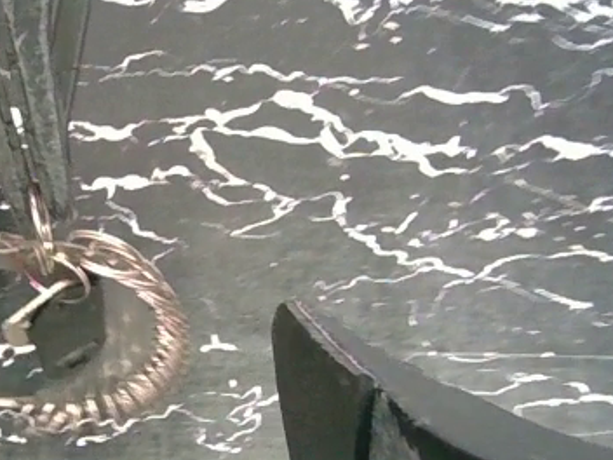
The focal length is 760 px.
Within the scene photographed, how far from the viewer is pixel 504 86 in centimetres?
49.4

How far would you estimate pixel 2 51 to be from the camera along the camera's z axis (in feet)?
0.500

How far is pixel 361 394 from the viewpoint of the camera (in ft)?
0.321

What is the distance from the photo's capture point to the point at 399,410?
0.089 m

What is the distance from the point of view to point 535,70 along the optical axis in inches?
19.91

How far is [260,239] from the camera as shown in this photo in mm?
403

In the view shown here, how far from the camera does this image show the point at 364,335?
15.41 inches

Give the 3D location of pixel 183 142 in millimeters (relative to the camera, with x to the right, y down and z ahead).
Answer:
(-69, -49, 421)

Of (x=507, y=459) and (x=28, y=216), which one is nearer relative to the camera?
(x=507, y=459)

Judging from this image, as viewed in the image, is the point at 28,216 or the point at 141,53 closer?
the point at 28,216

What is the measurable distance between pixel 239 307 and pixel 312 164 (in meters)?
0.098

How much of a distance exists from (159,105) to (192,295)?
0.120 metres

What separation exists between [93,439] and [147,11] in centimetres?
26.5

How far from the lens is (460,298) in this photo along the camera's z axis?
41.5 cm

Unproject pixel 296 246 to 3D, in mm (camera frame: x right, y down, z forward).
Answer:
(-6, 9, 406)

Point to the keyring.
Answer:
(93, 410)

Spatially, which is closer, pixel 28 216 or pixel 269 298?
pixel 28 216

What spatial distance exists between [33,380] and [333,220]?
0.179 meters
